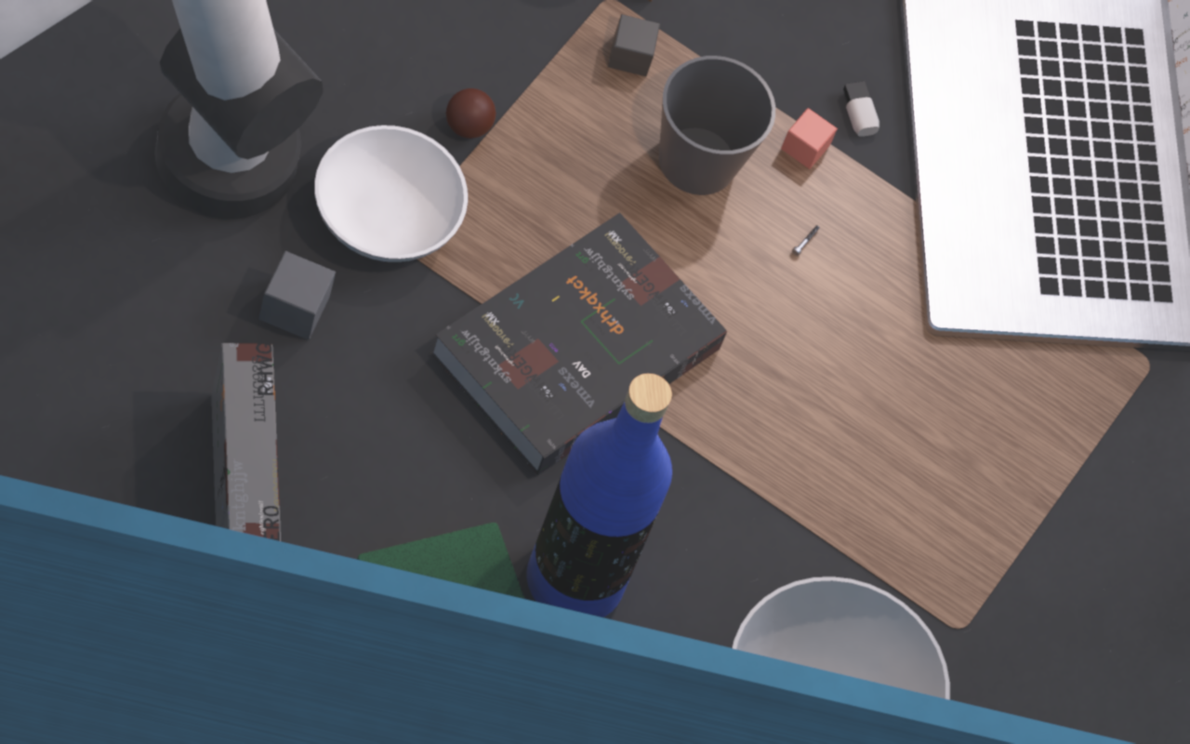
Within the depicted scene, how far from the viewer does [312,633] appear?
268.3 cm

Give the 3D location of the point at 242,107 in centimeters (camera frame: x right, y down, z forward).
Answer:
(-26.5, -19.9, 307.8)

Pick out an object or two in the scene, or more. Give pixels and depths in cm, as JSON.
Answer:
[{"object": "plug", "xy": [861, 109], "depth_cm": 334.1}, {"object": "book", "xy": [576, 340], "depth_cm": 317.2}]

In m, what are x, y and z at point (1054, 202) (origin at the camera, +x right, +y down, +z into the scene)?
(0.374, -0.138, 3.334)

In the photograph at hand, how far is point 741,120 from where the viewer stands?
3.29 m

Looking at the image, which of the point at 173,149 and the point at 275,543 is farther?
the point at 173,149

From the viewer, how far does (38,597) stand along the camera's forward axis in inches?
106.53

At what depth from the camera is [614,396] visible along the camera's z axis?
315.5 centimetres

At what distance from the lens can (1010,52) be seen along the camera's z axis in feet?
11.15

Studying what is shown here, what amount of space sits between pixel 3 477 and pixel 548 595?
58.6 centimetres

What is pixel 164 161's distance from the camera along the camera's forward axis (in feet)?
10.45

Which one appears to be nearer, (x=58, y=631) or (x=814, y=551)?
(x=58, y=631)

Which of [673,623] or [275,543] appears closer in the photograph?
[275,543]

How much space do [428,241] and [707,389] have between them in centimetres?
24.8

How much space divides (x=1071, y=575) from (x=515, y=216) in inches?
20.54

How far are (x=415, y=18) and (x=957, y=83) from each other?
450 millimetres

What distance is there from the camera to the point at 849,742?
2686 millimetres

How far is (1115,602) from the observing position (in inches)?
125.34
